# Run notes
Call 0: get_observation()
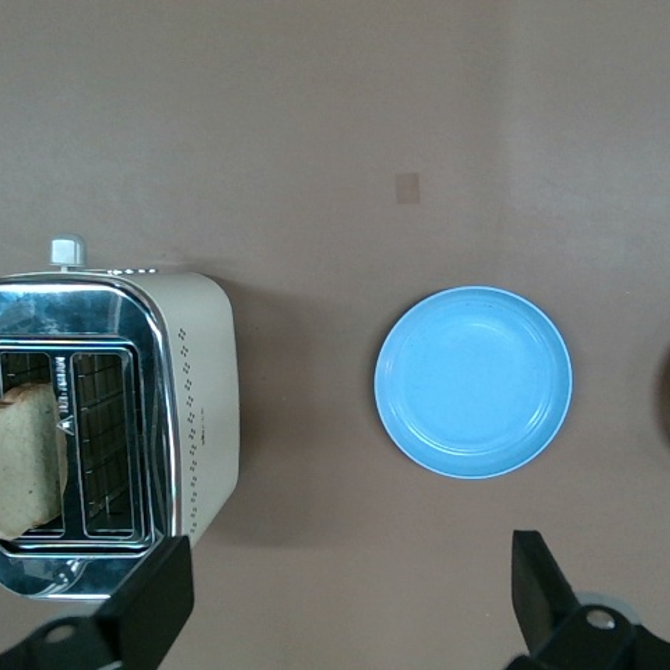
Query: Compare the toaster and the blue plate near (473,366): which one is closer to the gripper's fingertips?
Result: toaster
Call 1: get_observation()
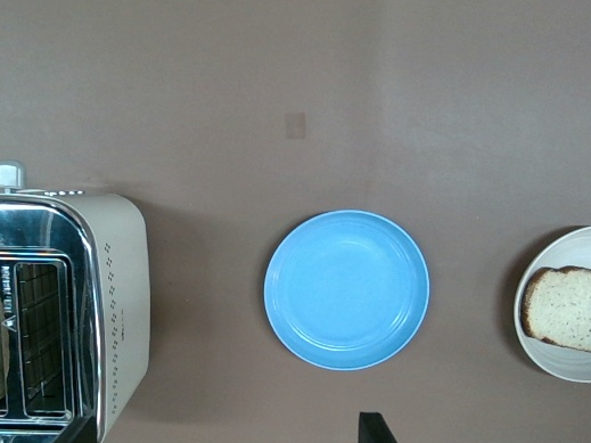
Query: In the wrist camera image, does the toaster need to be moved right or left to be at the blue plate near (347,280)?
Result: right
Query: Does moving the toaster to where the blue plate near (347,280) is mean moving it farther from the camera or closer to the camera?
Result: farther
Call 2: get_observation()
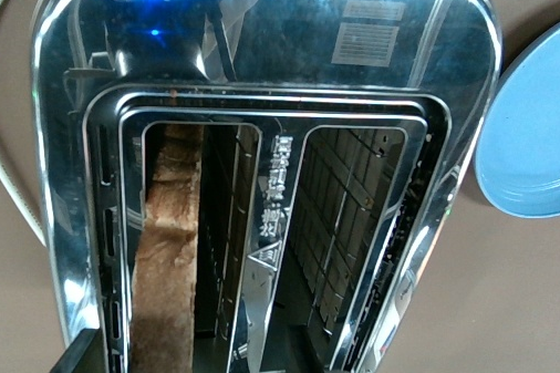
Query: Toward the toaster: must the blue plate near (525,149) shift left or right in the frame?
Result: left
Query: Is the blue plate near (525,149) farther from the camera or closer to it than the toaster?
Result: farther
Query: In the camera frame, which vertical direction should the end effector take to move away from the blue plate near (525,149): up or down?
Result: down
